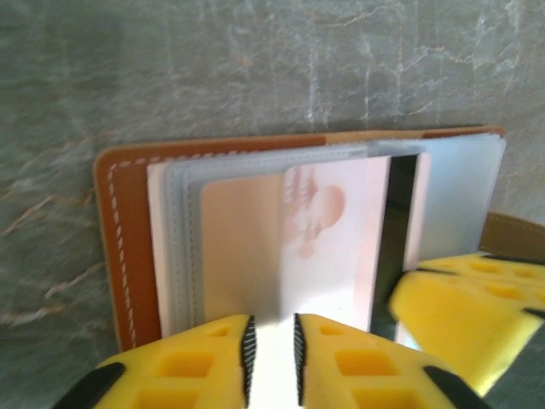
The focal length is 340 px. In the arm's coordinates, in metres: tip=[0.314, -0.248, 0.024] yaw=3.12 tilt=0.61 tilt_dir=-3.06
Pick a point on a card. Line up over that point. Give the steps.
Card: pixel (289, 246)
Going straight down, the gripper lands at: (267, 324)
Error right in the picture ≈ 0.008 m
Error up in the picture ≈ 0.023 m
Picture right, in the arm's axes = (cos(yaw), sin(yaw)) = (cos(3.12), sin(3.12)) = (-1.000, 0.022)
Picture up, in the arm's axes = (-sin(yaw), cos(yaw)) = (-0.022, -1.000)
Move = error right · picture right + error up · picture up = 0.008 · (-1.000, 0.022) + 0.023 · (-0.022, -1.000) = (-0.009, -0.023) m
Target = tip + move = (0.314, -0.248) + (-0.009, -0.023) = (0.305, -0.271) m
Distance to move = √((-0.009)² + (-0.023)²) = 0.025 m
Already lined up (within 0.02 m)? 0.025 ≥ 0.02, so no
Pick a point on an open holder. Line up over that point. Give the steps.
Open holder: pixel (119, 238)
Going straight down, the gripper lands at: (267, 324)
Error right in the picture ≈ -0.032 m
Error up in the picture ≈ 0.034 m
Picture right, in the arm's axes = (cos(yaw), sin(yaw)) = (cos(3.12), sin(3.12)) = (-1.000, 0.022)
Picture up, in the arm's axes = (-sin(yaw), cos(yaw)) = (-0.022, -1.000)
Move = error right · picture right + error up · picture up = -0.032 · (-1.000, 0.022) + 0.034 · (-0.022, -1.000) = (0.031, -0.035) m
Target = tip + move = (0.314, -0.248) + (0.031, -0.035) = (0.345, -0.283) m
Distance to move = √(0.031² + (-0.035)²) = 0.047 m
Already lined up (within 0.02 m)? 0.047 ≥ 0.02, so no
